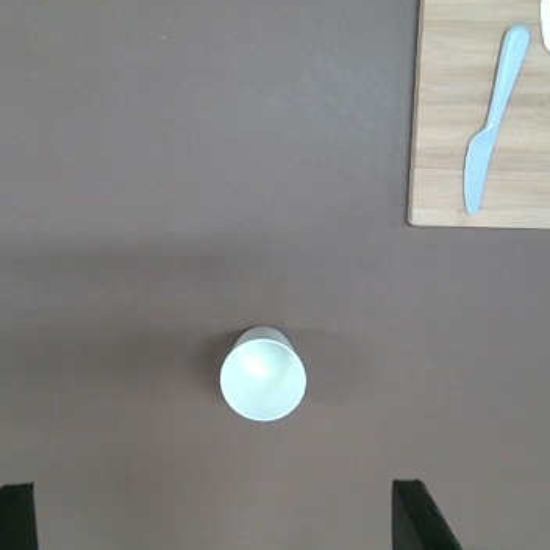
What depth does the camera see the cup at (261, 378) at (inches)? Approx. 21.0 inches
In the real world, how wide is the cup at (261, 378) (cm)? Approx. 7.6 centimeters
